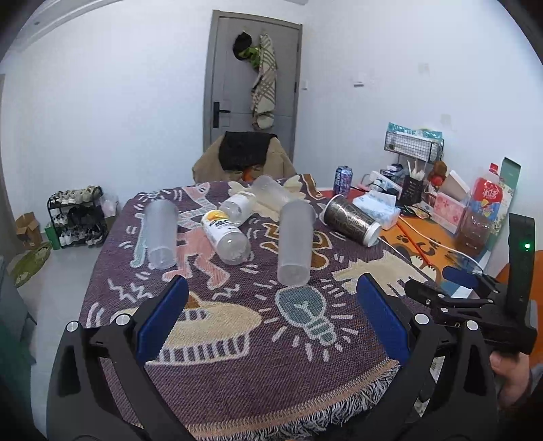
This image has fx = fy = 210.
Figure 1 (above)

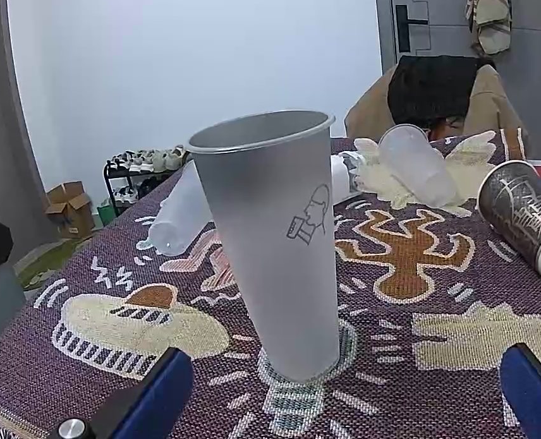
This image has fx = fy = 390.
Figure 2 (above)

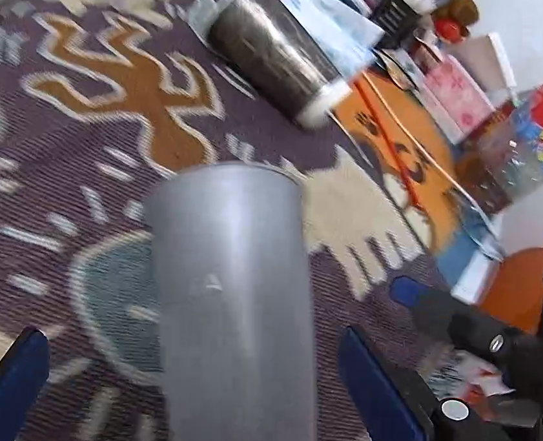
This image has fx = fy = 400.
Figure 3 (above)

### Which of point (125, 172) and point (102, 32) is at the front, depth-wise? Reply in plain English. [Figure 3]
Point (125, 172) sits closer.

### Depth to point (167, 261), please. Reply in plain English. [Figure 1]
Around 348 millimeters.

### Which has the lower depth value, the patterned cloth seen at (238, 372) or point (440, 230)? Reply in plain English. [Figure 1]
The patterned cloth seen at (238, 372) sits closer.

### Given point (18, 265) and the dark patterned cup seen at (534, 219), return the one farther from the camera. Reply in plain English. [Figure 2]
Point (18, 265) sits farther back.

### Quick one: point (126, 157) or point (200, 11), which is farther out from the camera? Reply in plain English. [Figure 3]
Point (200, 11) is the farther one.

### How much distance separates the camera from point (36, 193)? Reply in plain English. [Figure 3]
About 195 millimeters from the camera.

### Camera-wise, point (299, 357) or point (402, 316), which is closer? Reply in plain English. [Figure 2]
Point (299, 357) is the nearer one.

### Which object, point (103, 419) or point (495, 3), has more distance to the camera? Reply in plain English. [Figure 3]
Point (495, 3) is deeper.

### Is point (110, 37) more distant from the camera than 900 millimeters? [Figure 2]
Yes

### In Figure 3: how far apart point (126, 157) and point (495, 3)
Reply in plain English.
They're about 891 millimeters apart.

